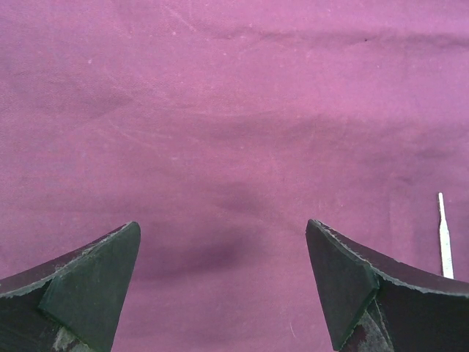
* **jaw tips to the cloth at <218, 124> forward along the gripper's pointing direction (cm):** 7.5
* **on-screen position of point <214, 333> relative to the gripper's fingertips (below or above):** below
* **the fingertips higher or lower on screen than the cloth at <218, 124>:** lower
